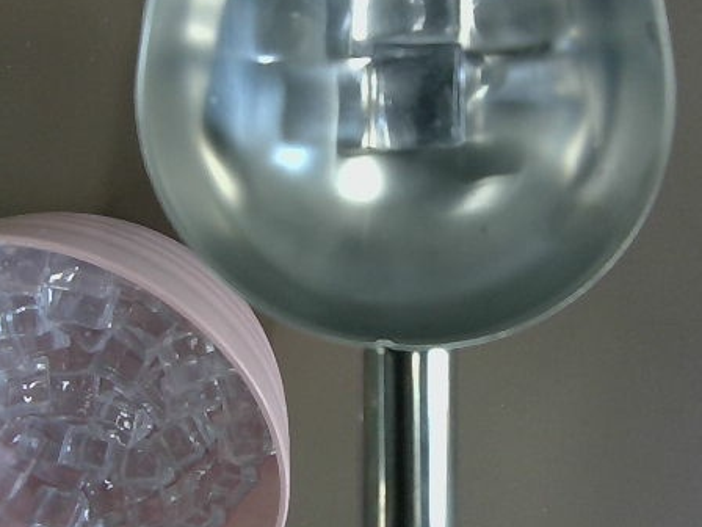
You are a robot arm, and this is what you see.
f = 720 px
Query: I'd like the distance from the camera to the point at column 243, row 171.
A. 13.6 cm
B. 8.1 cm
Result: A
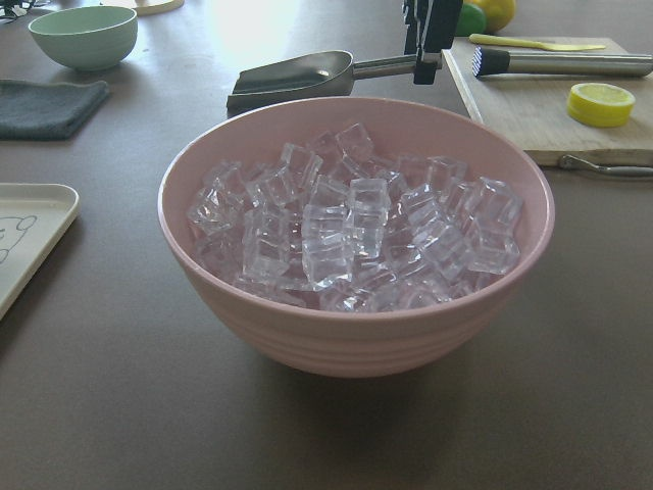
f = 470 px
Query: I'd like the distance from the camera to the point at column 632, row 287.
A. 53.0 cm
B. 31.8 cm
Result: B
